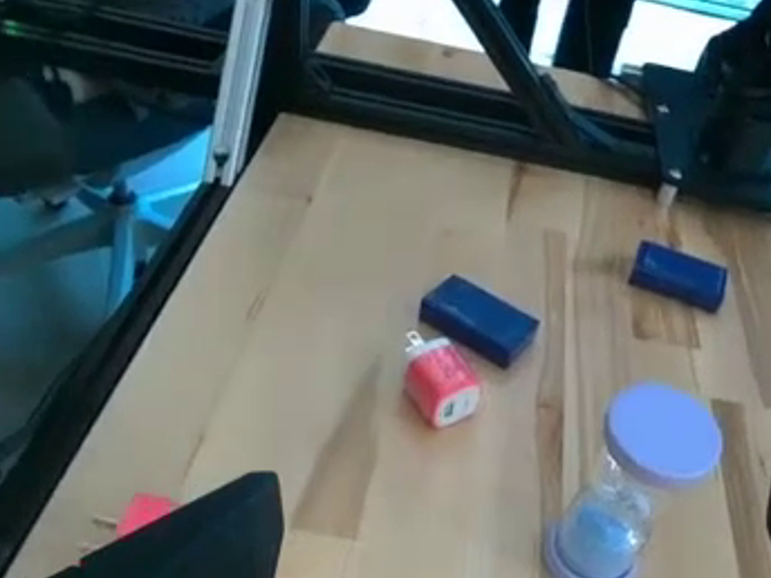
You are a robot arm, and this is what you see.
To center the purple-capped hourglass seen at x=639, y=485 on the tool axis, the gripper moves 51 mm right and 79 mm down.
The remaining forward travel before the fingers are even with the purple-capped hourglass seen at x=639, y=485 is 142 mm.
